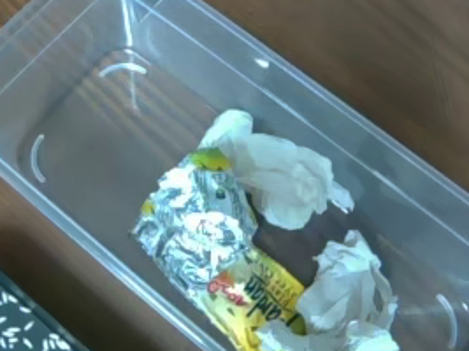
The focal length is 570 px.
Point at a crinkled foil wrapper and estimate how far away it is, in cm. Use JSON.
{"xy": [195, 229], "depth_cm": 31.5}
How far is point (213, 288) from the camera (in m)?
0.321
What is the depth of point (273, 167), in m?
0.336
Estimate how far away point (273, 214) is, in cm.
33.7
